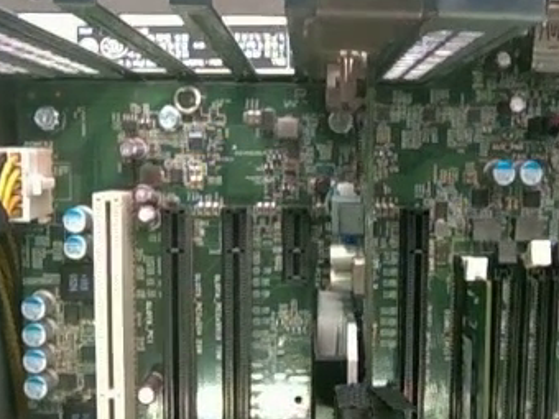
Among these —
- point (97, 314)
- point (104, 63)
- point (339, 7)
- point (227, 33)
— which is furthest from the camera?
point (97, 314)

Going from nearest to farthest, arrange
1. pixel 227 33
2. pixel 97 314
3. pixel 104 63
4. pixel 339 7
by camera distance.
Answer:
pixel 339 7 → pixel 227 33 → pixel 104 63 → pixel 97 314

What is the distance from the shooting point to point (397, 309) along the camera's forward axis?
0.226 metres

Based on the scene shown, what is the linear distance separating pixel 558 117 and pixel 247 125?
10.7 centimetres

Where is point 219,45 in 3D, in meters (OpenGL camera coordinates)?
(-0.015, 0.041, -0.162)

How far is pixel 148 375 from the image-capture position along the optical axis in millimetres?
230

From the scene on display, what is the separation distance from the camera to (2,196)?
0.647 feet

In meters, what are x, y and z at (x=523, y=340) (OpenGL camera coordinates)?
(0.087, -0.047, -0.225)

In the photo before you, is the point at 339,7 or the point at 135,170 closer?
the point at 339,7

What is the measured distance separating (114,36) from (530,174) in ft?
0.476

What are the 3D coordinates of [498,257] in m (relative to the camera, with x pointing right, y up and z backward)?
(0.073, -0.016, -0.210)

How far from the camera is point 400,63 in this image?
17.5 centimetres

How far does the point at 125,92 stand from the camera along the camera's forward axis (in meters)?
0.226

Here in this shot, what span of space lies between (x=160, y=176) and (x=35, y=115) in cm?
4.7

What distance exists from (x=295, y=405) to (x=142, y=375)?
0.054 m

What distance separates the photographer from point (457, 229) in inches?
8.81

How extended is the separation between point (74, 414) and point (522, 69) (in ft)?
0.641

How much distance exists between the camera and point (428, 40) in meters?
0.137

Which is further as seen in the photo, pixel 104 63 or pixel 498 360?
pixel 498 360

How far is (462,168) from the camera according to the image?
0.730 feet

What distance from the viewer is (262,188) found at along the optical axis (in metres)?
0.226

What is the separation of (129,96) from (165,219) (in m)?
0.044

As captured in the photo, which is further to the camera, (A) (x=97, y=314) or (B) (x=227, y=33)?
(A) (x=97, y=314)
